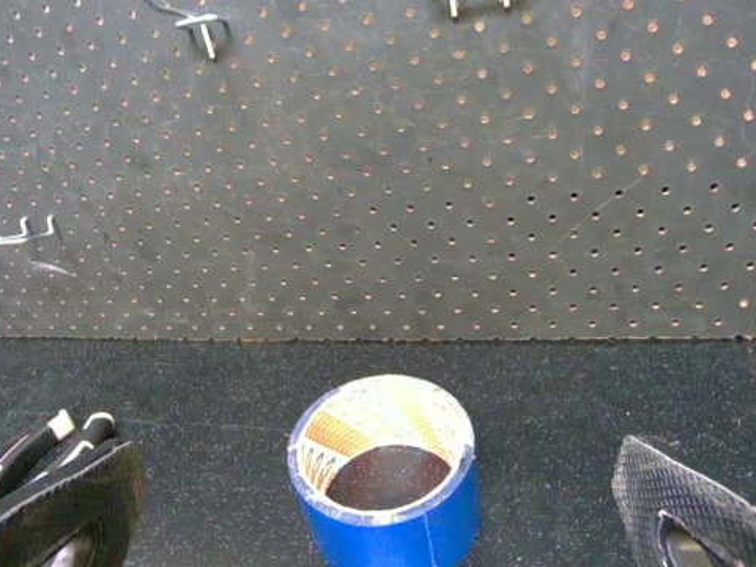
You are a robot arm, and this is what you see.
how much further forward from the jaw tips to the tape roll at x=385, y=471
133 mm from the fingertips.
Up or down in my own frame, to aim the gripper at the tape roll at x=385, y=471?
It's down.
